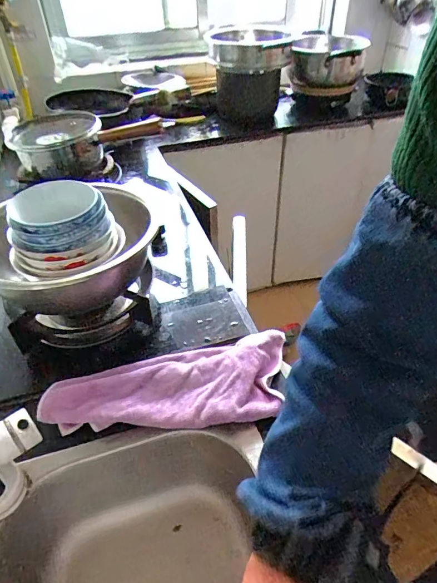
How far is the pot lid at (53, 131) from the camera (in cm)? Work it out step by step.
Endpoints: (5, 140), (101, 121)
True span ≈ 22.3 cm
Span in pixels = sqrt((101 - 5)^2 + (140 - 121)^2) = 98 px
Focal length ≈ 390 px
Depth = focal length * true span / span in pixels = 390 * 22.3 / 98 = 88.7 cm
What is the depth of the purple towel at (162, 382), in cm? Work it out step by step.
Endpoints: (37, 420), (282, 359)
True span ≈ 35.1 cm
Span in pixels = sqrt((282 - 37)^2 + (420 - 359)^2) = 252 px
Depth = focal length * true span / span in pixels = 390 * 35.1 / 252 = 54.3 cm
